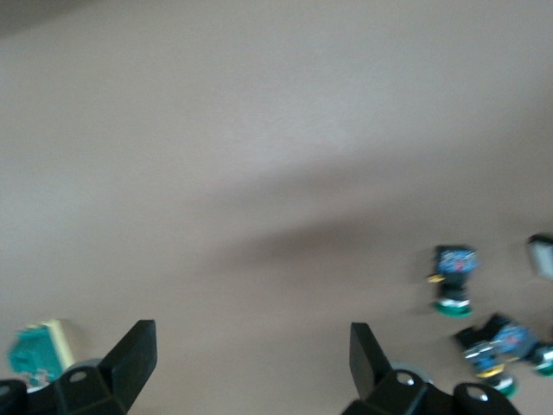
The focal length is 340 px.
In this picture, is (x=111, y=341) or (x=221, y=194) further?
(x=111, y=341)

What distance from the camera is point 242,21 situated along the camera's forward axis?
0.368m

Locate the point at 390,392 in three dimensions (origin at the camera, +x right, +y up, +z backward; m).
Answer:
(0.033, -0.054, -0.098)

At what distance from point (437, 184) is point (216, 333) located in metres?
0.331

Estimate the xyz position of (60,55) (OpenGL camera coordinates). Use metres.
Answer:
(-0.259, 0.182, -0.393)

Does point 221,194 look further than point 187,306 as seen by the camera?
No

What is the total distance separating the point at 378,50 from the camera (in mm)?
360

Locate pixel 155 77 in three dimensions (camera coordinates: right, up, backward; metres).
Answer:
(-0.144, 0.153, -0.387)

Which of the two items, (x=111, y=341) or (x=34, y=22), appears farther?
(x=111, y=341)

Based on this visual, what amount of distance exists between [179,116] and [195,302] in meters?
0.234

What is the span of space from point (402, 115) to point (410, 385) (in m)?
0.327

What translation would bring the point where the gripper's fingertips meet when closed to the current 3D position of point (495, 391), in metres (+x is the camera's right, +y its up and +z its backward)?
(0.075, 0.006, 0.066)

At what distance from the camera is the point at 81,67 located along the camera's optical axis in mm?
393

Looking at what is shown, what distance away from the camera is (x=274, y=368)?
440 millimetres

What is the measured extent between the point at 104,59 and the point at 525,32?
18.24 inches

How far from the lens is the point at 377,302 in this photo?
1.348ft

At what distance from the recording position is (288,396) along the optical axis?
17.55 inches

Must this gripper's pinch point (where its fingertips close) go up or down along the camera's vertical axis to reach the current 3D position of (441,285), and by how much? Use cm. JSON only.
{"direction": "down", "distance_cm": 3.0}

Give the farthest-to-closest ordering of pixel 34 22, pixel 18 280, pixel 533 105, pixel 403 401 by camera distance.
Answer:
pixel 18 280 > pixel 34 22 > pixel 533 105 > pixel 403 401

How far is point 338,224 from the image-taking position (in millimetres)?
398

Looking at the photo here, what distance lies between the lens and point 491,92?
0.357 meters

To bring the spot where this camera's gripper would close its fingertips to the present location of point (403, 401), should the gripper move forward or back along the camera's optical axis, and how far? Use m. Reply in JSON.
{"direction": "back", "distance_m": 0.070}

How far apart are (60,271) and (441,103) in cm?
51.8

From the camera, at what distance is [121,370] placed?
0.378ft

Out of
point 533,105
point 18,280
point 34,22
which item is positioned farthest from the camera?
point 18,280

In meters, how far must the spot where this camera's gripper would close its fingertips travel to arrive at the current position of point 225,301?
0.278

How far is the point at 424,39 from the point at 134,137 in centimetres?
34.7
